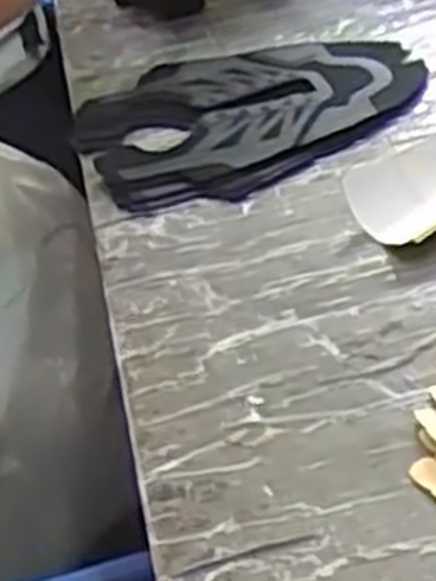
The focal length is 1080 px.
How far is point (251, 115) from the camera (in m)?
0.92
